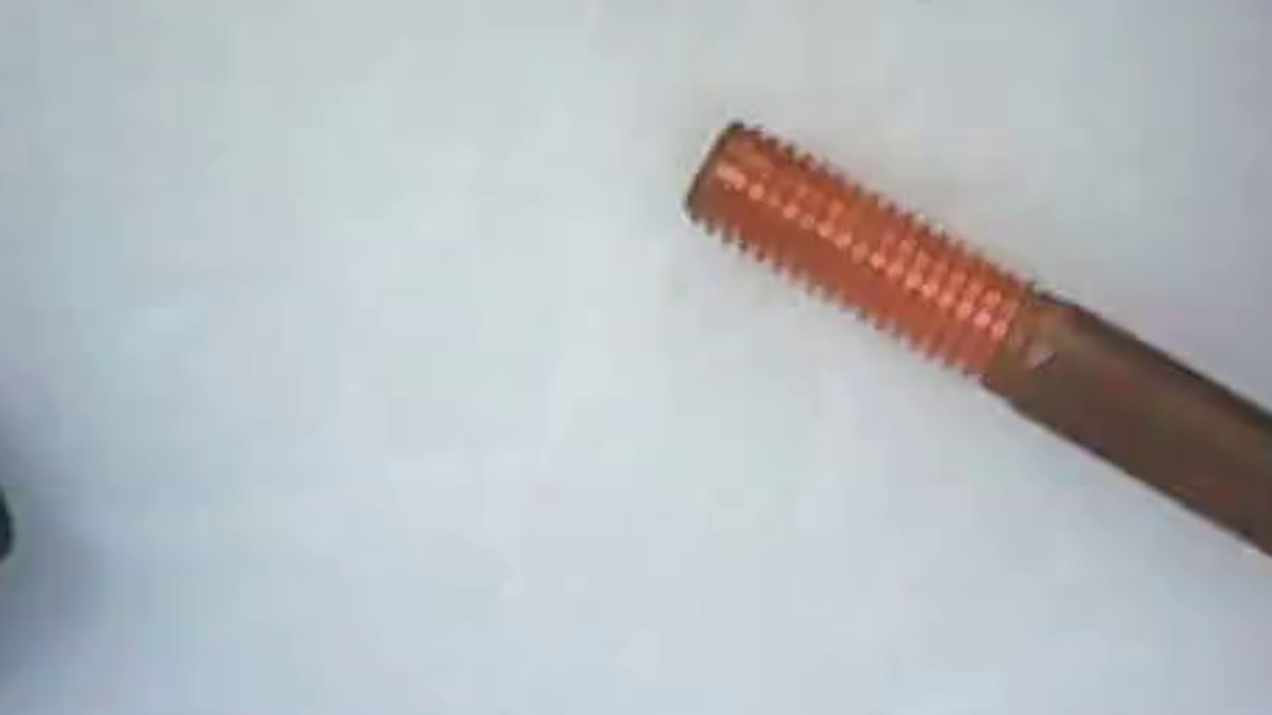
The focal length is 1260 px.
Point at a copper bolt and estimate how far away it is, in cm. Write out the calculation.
Pixel: (1074, 372)
Endpoints: (1021, 412), (1080, 307)
Size in pixels = √((1080 − 1021)² + (412 − 307)²) = 120 px
Actual size ≈ 1.9 cm
Distance from the camera = focal length × actual size / size in pixels = 1260 × 1.9 / 120 = 19.9 cm
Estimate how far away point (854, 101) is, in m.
0.23
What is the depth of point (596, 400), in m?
0.22
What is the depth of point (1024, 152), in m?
0.22
